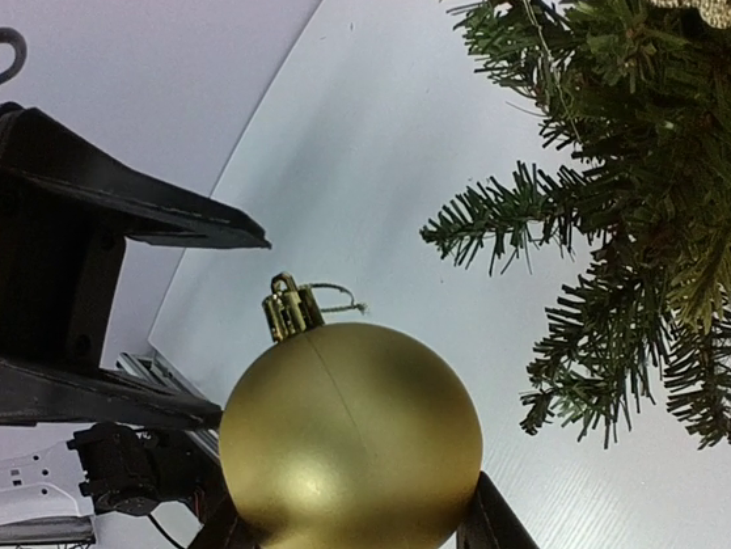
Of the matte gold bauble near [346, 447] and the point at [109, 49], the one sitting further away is the point at [109, 49].
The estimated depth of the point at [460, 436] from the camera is 3.0 inches.
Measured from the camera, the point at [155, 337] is 22.5 inches away.
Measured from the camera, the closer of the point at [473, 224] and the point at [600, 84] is the point at [600, 84].
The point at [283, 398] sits 3.0 inches from the camera.
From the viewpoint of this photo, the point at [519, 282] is 14.2 inches away.
